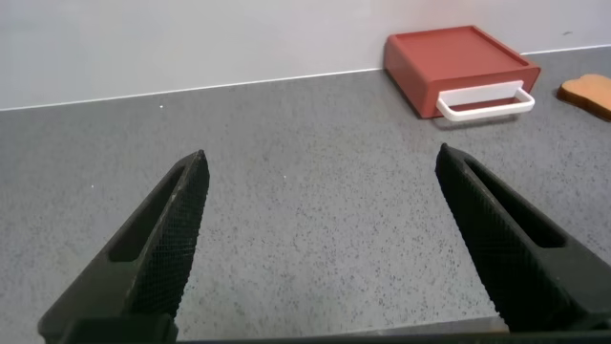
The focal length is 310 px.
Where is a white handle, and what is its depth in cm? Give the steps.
Position in the image: (508, 90)
Opposite edges: (437, 108), (529, 95)
Size in pixels = sqrt((529 - 437)^2 + (108 - 95)^2) = 93 px
Physical size: about 15.6 cm
Depth = focal length * physical size / size in pixels = 310 * 15.6 / 93 = 52.0 cm
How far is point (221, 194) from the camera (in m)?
0.467
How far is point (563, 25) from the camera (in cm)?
68.3
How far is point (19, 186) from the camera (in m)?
0.519
